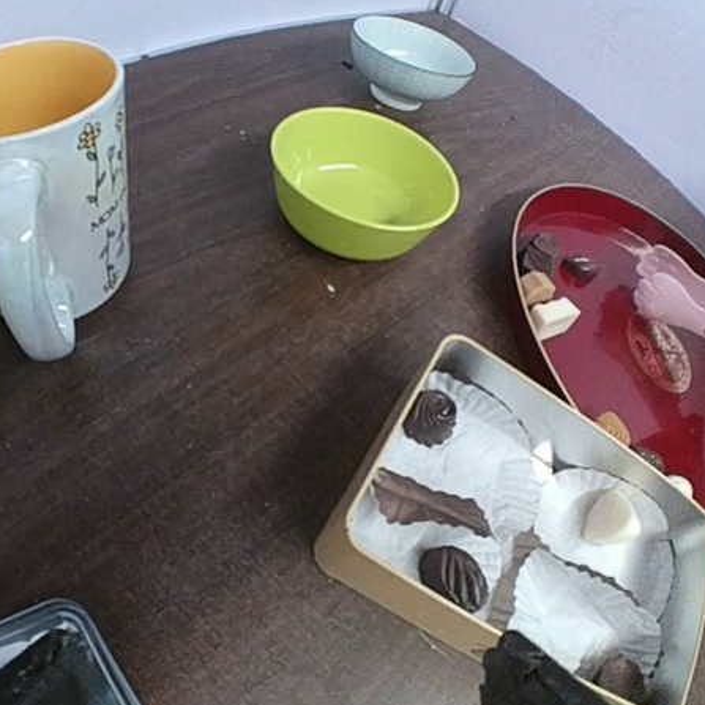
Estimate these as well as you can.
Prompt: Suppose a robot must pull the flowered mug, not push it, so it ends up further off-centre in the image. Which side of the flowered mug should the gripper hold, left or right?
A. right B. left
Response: B. left

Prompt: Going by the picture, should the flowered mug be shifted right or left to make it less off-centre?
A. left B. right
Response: B. right

